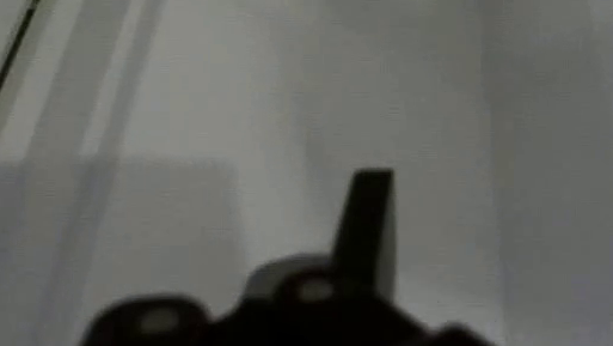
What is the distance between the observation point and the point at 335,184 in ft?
1.471

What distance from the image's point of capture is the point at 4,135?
394 millimetres

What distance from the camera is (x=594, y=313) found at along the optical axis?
1.398ft

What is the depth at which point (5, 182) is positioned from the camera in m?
0.388
